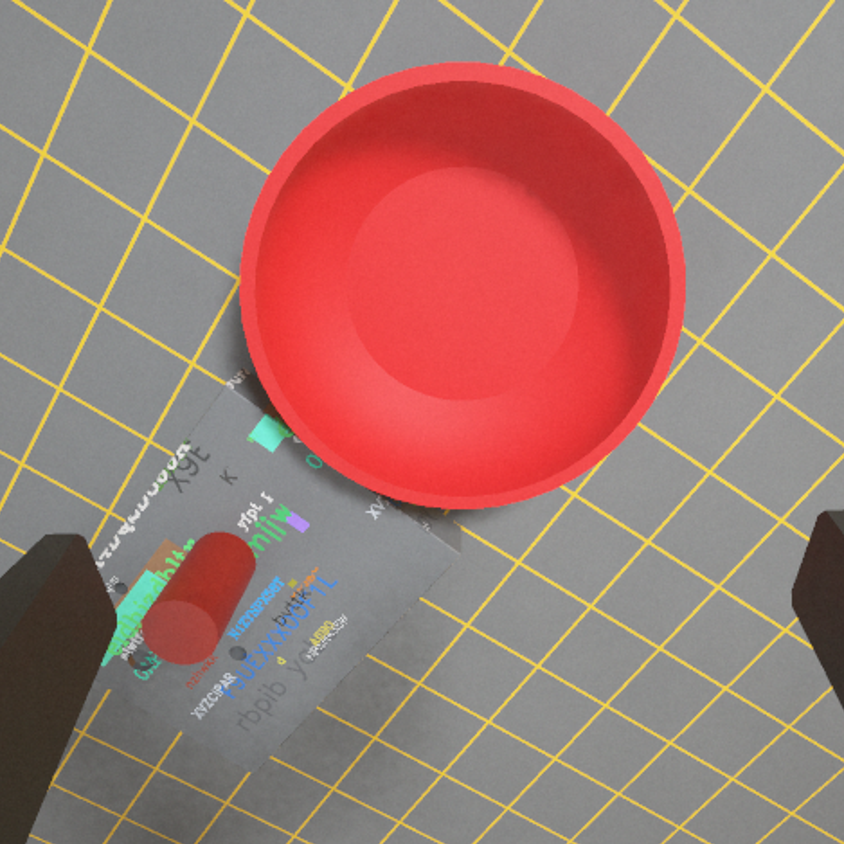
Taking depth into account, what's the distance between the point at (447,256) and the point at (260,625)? About 14.5 cm
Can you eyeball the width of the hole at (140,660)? About 1.0 cm
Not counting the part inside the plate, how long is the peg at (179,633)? About 4.1 cm
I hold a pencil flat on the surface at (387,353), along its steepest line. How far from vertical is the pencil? About 90 degrees
